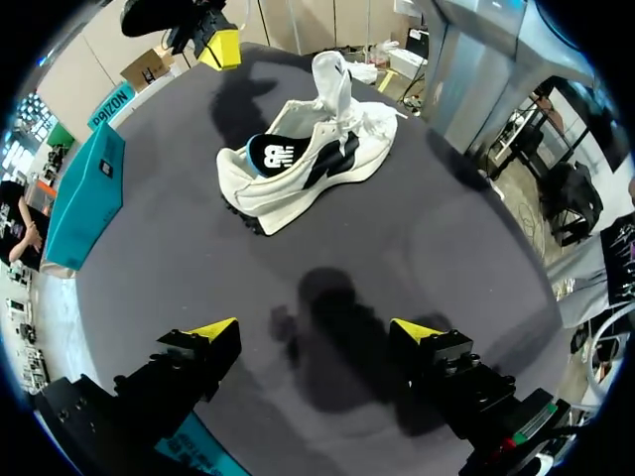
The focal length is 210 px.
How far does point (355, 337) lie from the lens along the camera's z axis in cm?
23.2

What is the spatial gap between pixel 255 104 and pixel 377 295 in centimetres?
45.0

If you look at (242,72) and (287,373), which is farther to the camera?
(242,72)

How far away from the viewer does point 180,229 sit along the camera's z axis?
0.297 metres

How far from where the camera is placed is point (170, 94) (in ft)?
1.622

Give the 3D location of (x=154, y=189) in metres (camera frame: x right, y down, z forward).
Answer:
(-0.340, -0.111, 0.335)

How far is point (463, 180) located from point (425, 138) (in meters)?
0.107

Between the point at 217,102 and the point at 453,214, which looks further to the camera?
the point at 217,102

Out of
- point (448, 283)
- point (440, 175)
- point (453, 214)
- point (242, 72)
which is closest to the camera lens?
point (448, 283)

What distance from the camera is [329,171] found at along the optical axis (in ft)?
0.825

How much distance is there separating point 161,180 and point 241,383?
40.7 cm

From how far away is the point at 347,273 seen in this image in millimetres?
257

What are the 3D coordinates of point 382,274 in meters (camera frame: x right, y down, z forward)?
(0.084, 0.040, 0.253)

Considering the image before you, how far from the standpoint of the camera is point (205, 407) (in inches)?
8.14

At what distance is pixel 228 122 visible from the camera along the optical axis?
1.215 feet

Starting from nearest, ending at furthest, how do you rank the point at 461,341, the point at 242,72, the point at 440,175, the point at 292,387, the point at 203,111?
the point at 461,341 < the point at 292,387 < the point at 440,175 < the point at 203,111 < the point at 242,72

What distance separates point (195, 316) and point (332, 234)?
227mm

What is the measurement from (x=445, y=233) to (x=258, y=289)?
27.1 centimetres

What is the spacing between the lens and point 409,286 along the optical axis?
0.245 meters

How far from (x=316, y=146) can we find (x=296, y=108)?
0.067m

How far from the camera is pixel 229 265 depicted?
27.2 centimetres

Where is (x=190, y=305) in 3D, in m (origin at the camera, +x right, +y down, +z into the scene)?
(-0.182, 0.092, 0.257)
